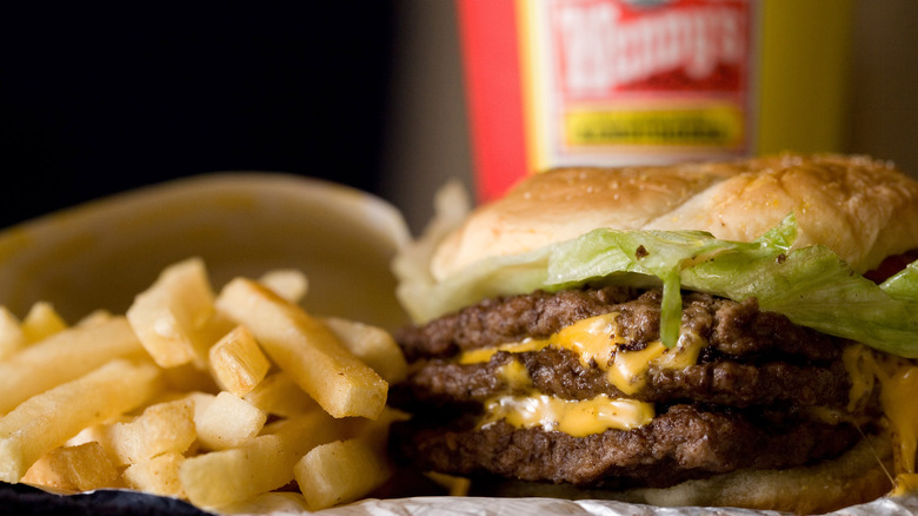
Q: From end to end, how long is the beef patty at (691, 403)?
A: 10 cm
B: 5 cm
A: A
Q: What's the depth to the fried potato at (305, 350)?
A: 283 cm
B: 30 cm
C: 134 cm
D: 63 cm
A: B
